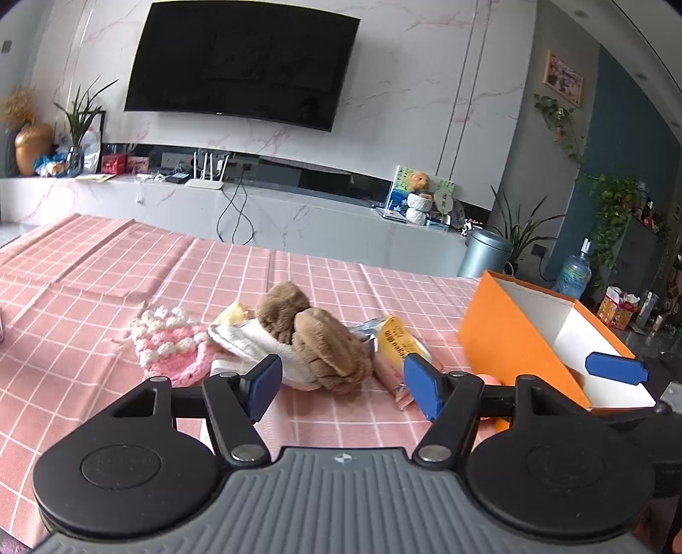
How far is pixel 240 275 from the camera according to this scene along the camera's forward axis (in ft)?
1.675

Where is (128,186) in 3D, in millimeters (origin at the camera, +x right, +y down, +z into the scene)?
(-1122, -512, 1328)

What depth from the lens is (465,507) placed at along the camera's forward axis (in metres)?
0.044

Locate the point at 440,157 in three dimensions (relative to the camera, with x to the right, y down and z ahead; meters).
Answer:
(0.592, -0.775, 1.772)

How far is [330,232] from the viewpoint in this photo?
5.359 ft

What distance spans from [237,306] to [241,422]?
35.6 cm

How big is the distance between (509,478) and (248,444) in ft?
0.179

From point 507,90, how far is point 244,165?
173.8cm

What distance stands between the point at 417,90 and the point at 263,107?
2.887 feet

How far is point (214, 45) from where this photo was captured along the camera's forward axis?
3.987 feet

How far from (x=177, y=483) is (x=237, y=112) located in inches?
68.43

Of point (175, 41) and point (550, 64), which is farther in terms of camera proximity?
point (550, 64)

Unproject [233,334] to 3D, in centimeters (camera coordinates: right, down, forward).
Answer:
(-10.7, 4.9, 29.4)

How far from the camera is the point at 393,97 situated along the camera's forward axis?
5.186ft

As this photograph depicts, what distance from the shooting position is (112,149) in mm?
1432

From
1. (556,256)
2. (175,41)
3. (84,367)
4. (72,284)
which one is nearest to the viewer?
(84,367)

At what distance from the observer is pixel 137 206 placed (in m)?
1.386

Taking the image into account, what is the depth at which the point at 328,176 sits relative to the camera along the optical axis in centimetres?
175.3

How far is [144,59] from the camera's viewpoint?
45.48 inches

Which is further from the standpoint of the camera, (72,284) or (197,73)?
(197,73)

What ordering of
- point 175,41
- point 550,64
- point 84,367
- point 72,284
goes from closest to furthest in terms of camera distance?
point 84,367
point 72,284
point 175,41
point 550,64

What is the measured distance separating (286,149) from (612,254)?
2644 millimetres

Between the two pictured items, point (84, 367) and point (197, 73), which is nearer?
point (84, 367)
